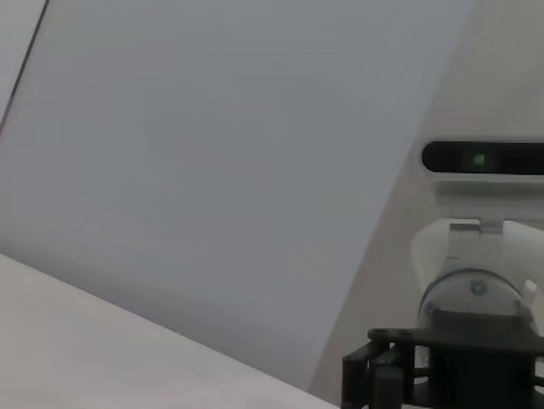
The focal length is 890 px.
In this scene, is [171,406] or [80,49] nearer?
[171,406]

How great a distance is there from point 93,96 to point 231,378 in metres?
0.303

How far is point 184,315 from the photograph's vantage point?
87.7cm

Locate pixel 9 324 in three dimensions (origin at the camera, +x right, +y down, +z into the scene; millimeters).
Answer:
(-208, 95, 714)

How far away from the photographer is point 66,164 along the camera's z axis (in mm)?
874

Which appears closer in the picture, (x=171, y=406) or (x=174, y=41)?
(x=171, y=406)

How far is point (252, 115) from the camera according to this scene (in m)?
0.860

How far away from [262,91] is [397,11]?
0.492ft

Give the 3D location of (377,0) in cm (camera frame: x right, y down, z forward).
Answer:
(10.0, -19.5, 85.1)

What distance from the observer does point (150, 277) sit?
0.876 m

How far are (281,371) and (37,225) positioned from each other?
0.912ft

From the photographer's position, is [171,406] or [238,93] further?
[238,93]

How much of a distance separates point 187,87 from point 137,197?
0.118 meters

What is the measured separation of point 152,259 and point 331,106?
9.03 inches

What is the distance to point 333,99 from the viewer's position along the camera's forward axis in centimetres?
85.7

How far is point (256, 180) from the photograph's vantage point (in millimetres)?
862

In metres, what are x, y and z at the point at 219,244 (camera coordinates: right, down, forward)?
(-0.051, 0.039, 0.870)

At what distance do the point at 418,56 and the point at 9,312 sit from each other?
0.438 metres

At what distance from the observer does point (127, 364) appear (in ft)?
2.401

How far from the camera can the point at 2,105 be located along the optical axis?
858 millimetres

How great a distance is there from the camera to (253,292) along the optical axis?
87.1 centimetres
